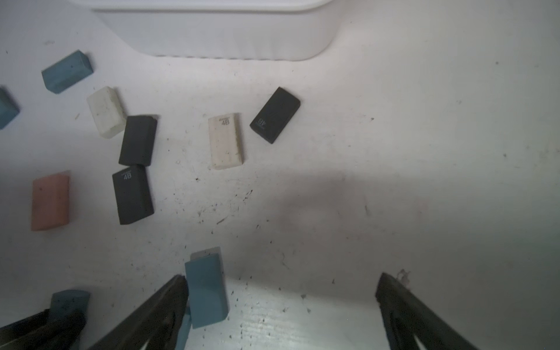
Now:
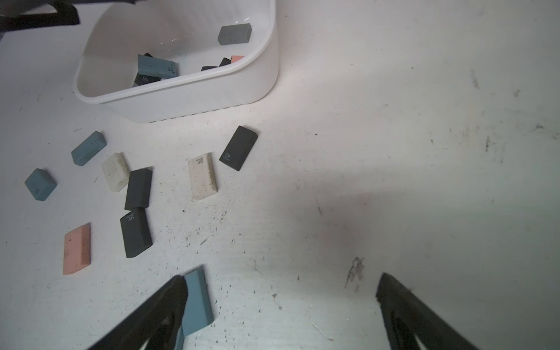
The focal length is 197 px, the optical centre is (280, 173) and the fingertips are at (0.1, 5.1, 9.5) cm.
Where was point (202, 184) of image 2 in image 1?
[227, 152]
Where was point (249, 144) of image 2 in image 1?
[289, 113]
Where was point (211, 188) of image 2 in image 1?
[238, 159]
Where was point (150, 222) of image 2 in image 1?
[151, 185]
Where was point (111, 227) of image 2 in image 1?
[99, 182]
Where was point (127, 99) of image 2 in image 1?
[132, 13]
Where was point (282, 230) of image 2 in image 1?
[319, 224]
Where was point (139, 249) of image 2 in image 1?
[137, 216]
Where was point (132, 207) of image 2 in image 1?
[129, 163]
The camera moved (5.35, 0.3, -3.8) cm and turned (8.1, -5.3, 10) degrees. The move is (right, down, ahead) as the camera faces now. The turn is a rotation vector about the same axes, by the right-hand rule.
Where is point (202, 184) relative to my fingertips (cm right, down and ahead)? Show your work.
Match in image 1: (227, 152)
Lens distortion: small
Corrected for the turn = (227, 152) rotated by (-8.1, 5.3, -10) degrees = (246, 188)
Disparity in x = 246 - 202 = 44 px
Pixels from centre = 246 - 280 = -34 px
Depth = (focal length * move right - pixels from centre * move ahead) / disparity = (197 * 5.35 - (-34) * (-3.8)) / 44 = (1053.95 - 129.2) / 44 = 924.75 / 44 = 21.0 cm
Right of the camera = (x - centre x) * depth / focal length = (202 - 280) * 21.0 / 197 = -8.3 cm
Down from the camera = (y - centre y) * depth / focal length = (184 - 173) * 21.0 / 197 = 1.2 cm
Offset = (right, down, depth) - fingertips = (-8.3, 1.2, 21.0) - (0.1, 5.1, 9.5) = (-8.4, -3.9, 11.5) cm
Between the fingers? no
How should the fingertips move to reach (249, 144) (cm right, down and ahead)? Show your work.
Match in image 1: (289, 113)
Lens distortion: small
Corrected for the turn = (289, 113) rotated by (-8.1, 5.3, -10) degrees = (299, 140)
Disparity in x = 299 - 249 = 50 px
Pixels from centre = 299 - 280 = 19 px
Depth = (focal length * move right - pixels from centre * move ahead) / disparity = (197 * 5.35 - 19 * (-3.8)) / 50 = (1053.95 - (-72.2)) / 50 = 1126.15 / 50 = 22.5 cm
Right of the camera ≈ -3.6 cm
Down from the camera ≈ -3.1 cm
Offset = (right, down, depth) - fingertips = (-3.6, -3.1, 22.5) - (0.1, 5.1, 9.5) = (-3.7, -8.2, 13.0) cm
Between the fingers? no
